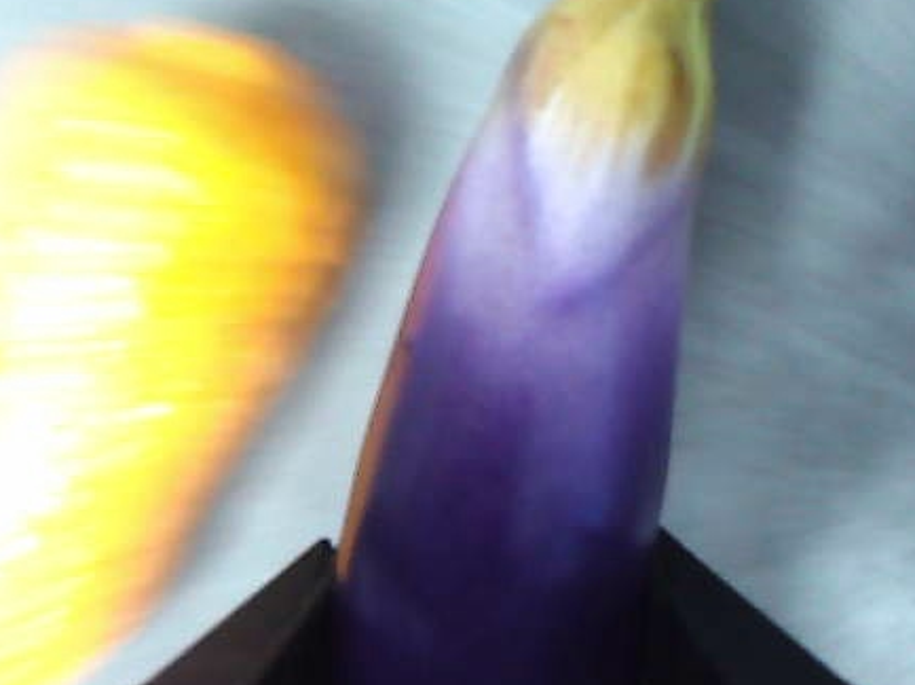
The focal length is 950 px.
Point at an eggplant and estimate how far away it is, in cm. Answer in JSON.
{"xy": [520, 470], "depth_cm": 9.1}
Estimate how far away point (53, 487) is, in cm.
14.5
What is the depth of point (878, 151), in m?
0.130
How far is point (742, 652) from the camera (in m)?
0.089
